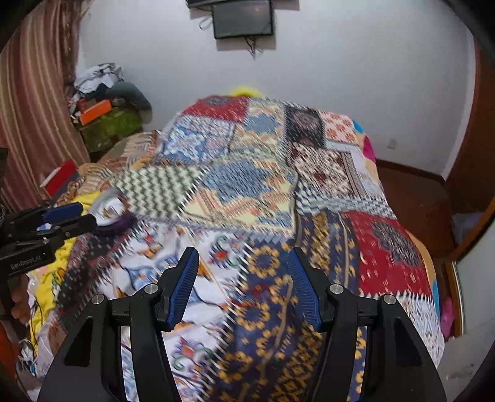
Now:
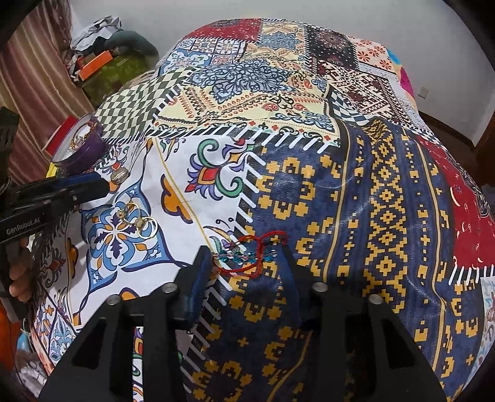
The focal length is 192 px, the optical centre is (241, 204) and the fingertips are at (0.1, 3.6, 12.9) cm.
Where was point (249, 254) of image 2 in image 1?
[246, 297]
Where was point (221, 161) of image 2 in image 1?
[228, 247]
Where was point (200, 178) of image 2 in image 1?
[217, 256]
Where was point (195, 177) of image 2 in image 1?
[214, 256]
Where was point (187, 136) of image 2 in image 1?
[208, 231]
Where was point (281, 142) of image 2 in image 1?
[261, 238]
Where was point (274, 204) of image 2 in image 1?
[257, 270]
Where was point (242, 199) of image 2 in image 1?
[240, 268]
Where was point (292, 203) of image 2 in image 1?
[267, 270]
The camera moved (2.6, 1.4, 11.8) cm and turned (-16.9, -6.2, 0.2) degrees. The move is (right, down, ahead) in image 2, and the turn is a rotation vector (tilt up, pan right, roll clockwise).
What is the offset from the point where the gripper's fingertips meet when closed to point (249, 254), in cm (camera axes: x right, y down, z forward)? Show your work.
Match in image 1: (246, 297)
Lens distortion: too large to triangulate
Depth by eye ≈ 11.9 cm
Right of the camera = (x − centre x) × depth / focal length = (249 − 241) × 11.9 / 192 = 0.5 cm
Down from the camera = (y − centre y) × depth / focal length = (254 − 204) × 11.9 / 192 = 3.1 cm
From the fingertips = (right, down, depth) − fingertips = (0.5, 3.1, 11.9) − (0.1, 3.6, 12.9) = (0.4, -0.5, -1.0) cm
If I closed now, would that point be between the fingertips? yes
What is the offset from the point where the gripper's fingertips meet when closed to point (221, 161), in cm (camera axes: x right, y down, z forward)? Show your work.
Match in image 1: (228, 247)
Lens distortion: too large to triangulate
Depth by eye ≈ 13.6 cm
Right of the camera = (x − centre x) × depth / focal length = (221 − 241) × 13.6 / 192 = -1.4 cm
Down from the camera = (y − centre y) × depth / focal length = (161 − 204) × 13.6 / 192 = -3.0 cm
From the fingertips = (right, down, depth) − fingertips = (-1.4, -3.0, 13.6) − (0.1, 3.6, 12.9) = (-1.5, -6.6, 0.7) cm
If I closed now, would that point be between the fingertips? no
